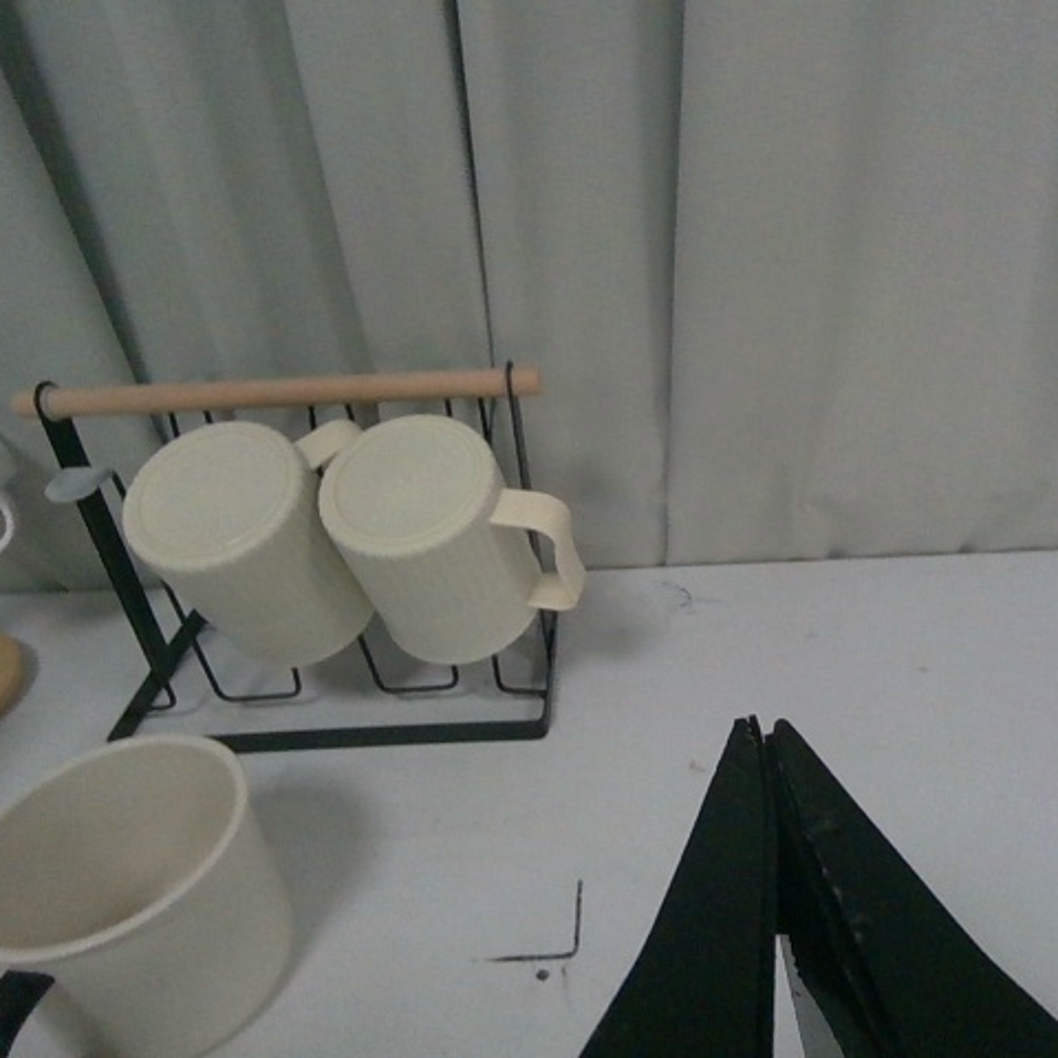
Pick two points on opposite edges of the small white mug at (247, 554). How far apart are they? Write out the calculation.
True size ≈ 10.9 cm
Endpoints: (238, 421), (255, 657)
Size in the image = sqrt((255 - 238)^2 + (657 - 421)^2) = 237 px
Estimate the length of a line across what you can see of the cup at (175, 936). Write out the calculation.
True size ≈ 11.9 cm
Endpoints: (39, 786), (251, 1019)
Size in the image = sqrt((251 - 39)^2 + (1019 - 786)^2) = 315 px
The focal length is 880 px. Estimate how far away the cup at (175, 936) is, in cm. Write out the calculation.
Distance = focal length * true size / size in the image = 880 * 11.9 / 315 = 33.2 cm
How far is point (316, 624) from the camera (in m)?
0.401
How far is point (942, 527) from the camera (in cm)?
57.0
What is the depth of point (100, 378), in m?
0.470
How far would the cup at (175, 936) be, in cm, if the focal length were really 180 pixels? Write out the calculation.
Distance = focal length * true size / size in the image = 180 * 11.9 / 315 = 6.8 cm
